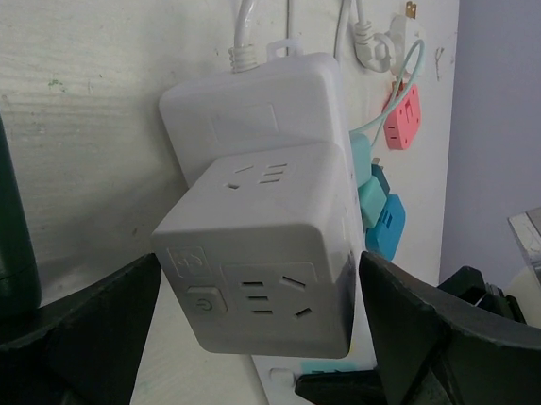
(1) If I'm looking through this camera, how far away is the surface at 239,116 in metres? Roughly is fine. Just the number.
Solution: 0.15
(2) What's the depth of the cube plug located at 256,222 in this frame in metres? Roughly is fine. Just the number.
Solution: 0.11
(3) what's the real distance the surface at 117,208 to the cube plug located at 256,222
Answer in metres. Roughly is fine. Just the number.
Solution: 0.09
